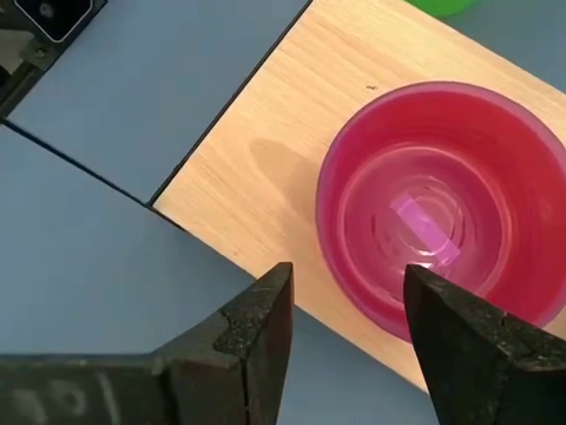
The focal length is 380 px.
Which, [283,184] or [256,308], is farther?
[283,184]

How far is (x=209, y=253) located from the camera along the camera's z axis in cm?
25.8

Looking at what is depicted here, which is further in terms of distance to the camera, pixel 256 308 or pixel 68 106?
pixel 68 106

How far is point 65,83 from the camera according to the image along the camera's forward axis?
292mm

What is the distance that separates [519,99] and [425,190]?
0.095 metres

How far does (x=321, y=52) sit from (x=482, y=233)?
5.63 inches

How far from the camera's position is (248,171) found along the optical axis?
22.1 centimetres

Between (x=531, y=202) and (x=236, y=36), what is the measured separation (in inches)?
9.30

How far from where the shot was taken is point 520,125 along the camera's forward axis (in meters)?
0.168

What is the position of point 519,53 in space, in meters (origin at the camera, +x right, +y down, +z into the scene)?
(0.189, -0.127, 0.288)

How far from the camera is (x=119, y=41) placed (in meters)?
0.300

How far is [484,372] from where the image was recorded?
0.063 m

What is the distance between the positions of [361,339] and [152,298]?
137mm

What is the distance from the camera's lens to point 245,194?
0.218 m

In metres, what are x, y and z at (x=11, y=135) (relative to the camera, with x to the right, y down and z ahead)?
(-0.193, -0.055, 0.287)

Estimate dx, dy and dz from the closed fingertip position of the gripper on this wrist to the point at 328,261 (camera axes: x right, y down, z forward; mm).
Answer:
(0, 2, 56)

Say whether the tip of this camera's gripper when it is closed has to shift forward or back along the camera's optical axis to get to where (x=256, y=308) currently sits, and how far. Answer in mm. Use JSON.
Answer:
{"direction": "back", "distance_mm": 32}

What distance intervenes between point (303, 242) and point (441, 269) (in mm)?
75

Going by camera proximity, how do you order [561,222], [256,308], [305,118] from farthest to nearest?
[305,118]
[561,222]
[256,308]

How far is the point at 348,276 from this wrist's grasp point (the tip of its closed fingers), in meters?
0.067

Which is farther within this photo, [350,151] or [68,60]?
[68,60]

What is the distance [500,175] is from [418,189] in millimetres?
42

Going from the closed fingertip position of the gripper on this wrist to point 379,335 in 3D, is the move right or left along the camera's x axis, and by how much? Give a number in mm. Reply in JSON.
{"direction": "right", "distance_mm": 32}

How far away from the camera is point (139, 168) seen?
272 millimetres

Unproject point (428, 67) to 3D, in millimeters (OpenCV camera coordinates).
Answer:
(91, -90, 230)

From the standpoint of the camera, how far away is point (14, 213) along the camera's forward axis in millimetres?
276

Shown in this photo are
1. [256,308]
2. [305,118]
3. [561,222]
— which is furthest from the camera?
[305,118]
